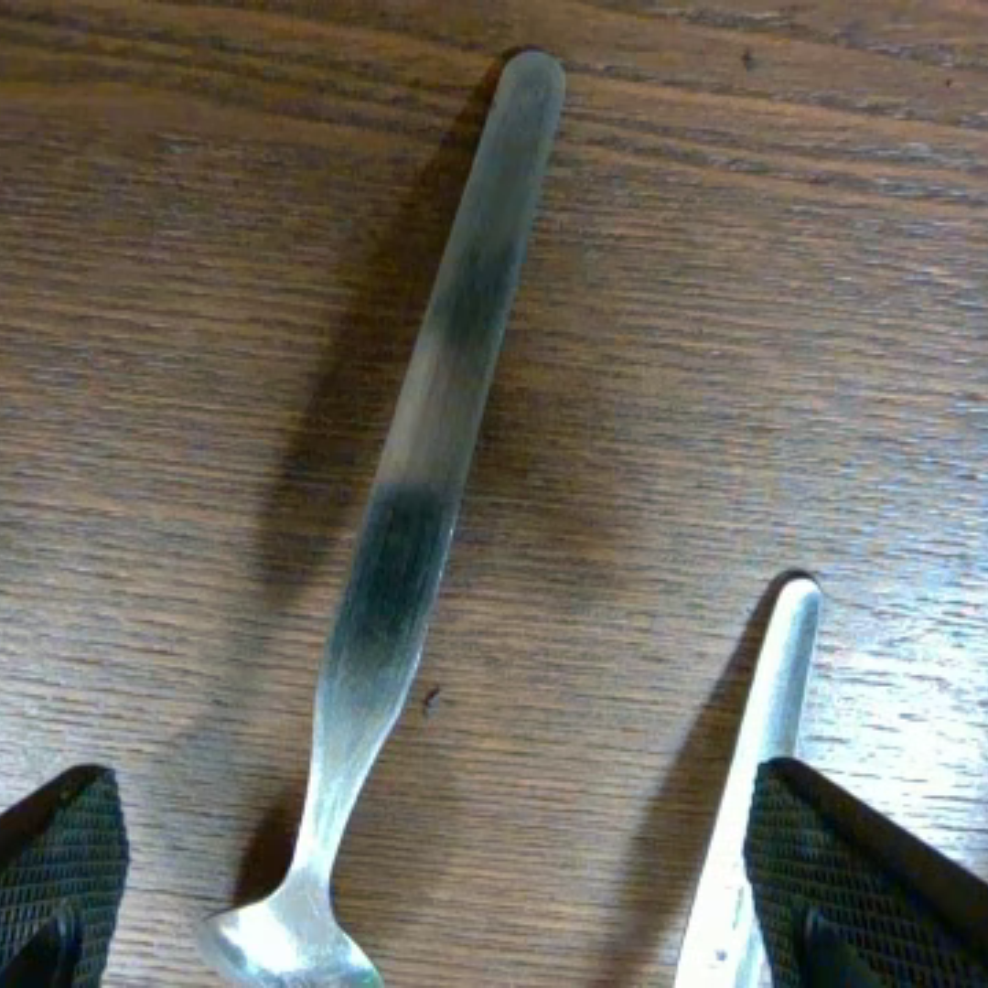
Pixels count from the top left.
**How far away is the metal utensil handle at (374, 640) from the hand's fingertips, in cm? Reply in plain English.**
Distance from the claw tips to the metal utensil handle at (374, 640) is estimated at 2 cm.

